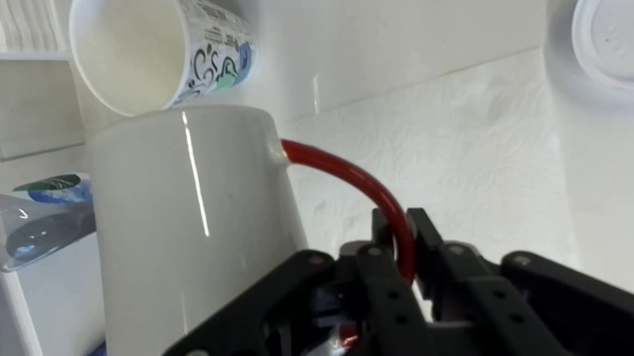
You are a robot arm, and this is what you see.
<question>quick q: the spot at pixel <37, 203> under 5 inches from the cam? Reply YES or NO.</question>
<answer>NO.</answer>
<question>Tell me the distance between the red handle at <351, 173> and the spot at pixel <259, 174>.</question>
<answer>1.3 inches.</answer>
<question>From this vantage point, how far off is the spot at pixel <259, 174>?</question>
<answer>5.6 inches.</answer>
<question>Quick sanity check: the red handle at <351, 173> more than 8.9 inches out from the camera? Reply YES or NO.</question>
<answer>NO.</answer>
<question>Tell me how far into the scene the spot at pixel <114, 237> sits, measured from the camera.</question>
<answer>5.4 inches.</answer>
<question>Which of the spot at pixel <101, 349> and the spot at pixel <364, 319> is at the greater distance from the camera?</question>
<answer>The spot at pixel <101, 349>.</answer>
